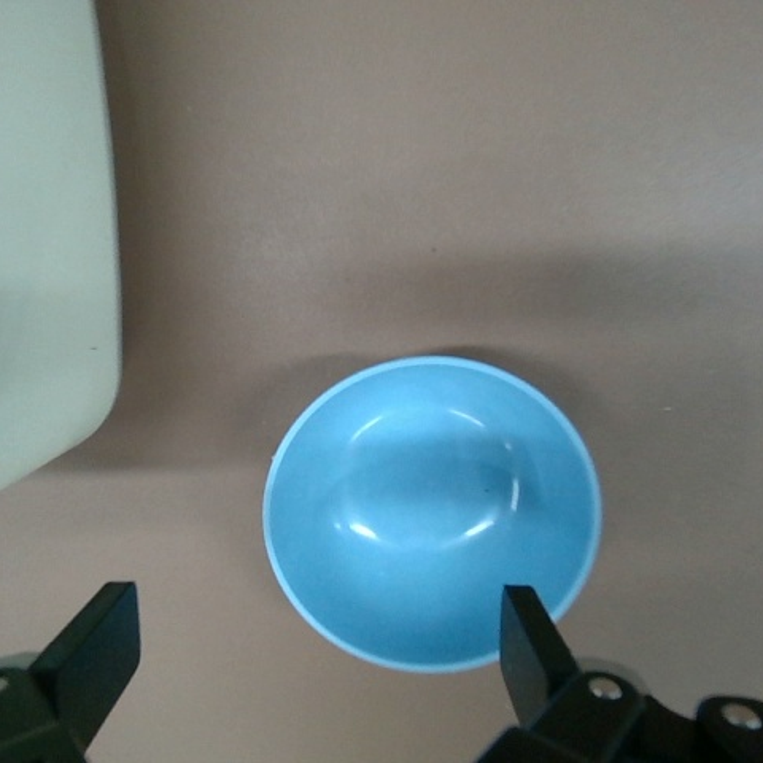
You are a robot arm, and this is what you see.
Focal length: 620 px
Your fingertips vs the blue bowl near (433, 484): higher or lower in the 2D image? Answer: lower
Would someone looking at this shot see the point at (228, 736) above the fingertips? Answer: no
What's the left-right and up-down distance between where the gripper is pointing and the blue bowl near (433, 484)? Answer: 4.6 cm right, 0.6 cm up
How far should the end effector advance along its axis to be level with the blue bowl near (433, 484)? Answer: 12.9 cm
